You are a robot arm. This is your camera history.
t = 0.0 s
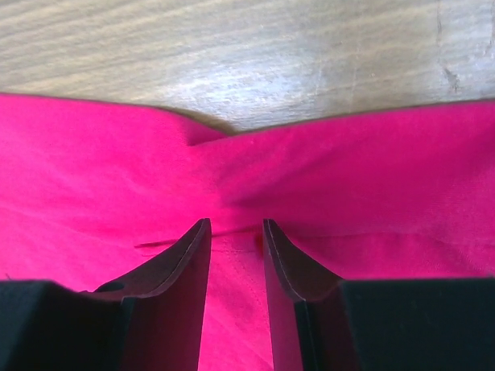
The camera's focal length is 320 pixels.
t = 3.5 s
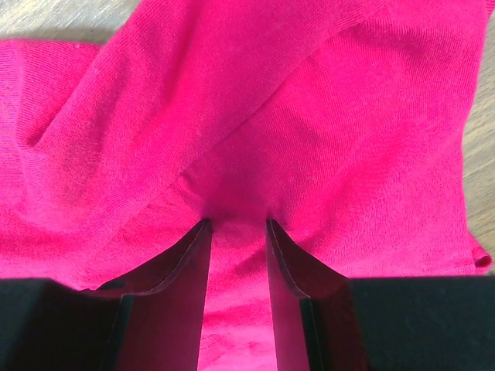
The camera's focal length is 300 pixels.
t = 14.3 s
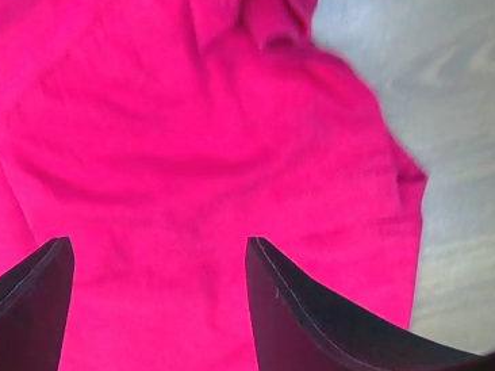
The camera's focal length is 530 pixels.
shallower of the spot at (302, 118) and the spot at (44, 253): the spot at (44, 253)
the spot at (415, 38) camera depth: 26.9 centimeters
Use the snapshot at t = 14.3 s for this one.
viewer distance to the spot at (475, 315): 30.6 centimeters
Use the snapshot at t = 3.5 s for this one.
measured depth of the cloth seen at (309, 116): 11.8 centimeters
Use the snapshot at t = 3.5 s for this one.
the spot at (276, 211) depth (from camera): 14.1 centimeters
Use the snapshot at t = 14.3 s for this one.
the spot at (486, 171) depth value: 28.5 centimeters
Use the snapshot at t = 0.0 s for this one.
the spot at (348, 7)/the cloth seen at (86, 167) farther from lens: the cloth seen at (86, 167)
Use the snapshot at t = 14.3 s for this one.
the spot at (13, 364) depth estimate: 9.3 centimeters
